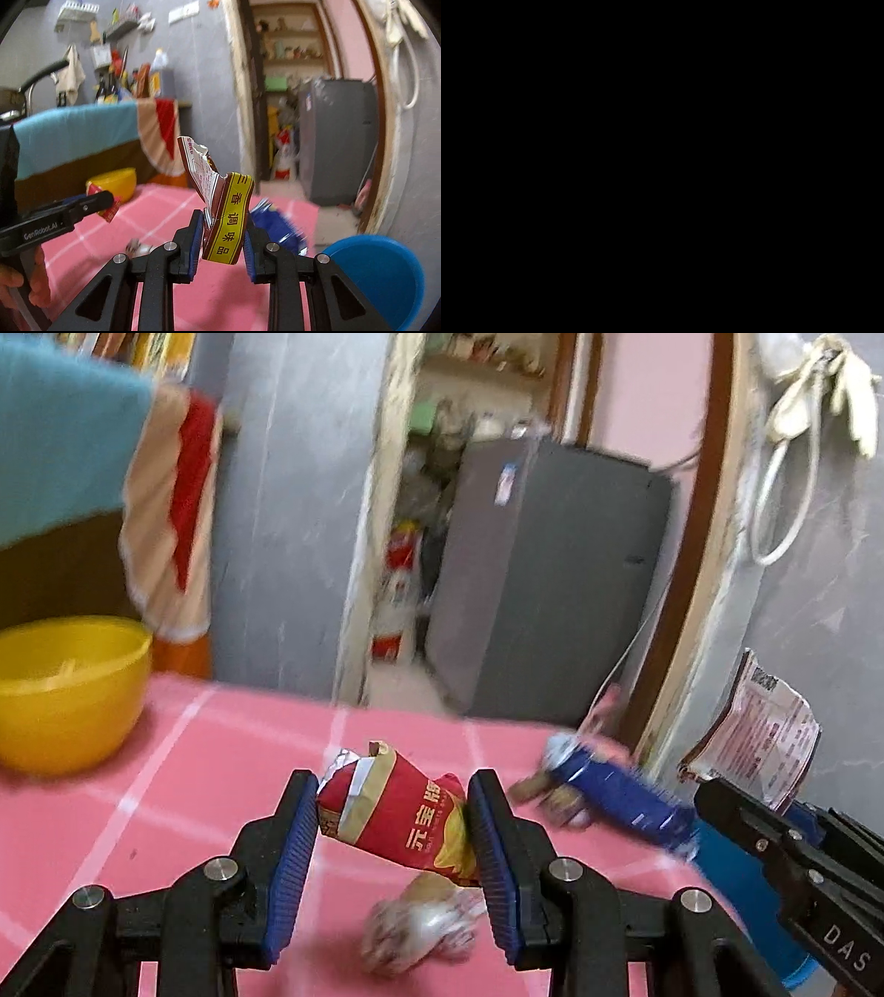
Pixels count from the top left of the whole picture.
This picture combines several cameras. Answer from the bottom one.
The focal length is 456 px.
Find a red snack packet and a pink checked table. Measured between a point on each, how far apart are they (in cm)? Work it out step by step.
Red snack packet: at (398, 815), depth: about 9.8 cm
Pink checked table: at (89, 834), depth: about 18.2 cm
Difference across the image: about 16.1 cm
Depth difference = 18.2 - 9.8 = 8.4 cm
Total distance = sqrt(difference across the image^2 + depth difference^2) = sqrt(16.1^2 + 8.4^2) = 18.2 cm
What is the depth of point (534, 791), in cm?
29.1
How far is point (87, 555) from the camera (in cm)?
30.1
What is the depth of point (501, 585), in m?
1.097
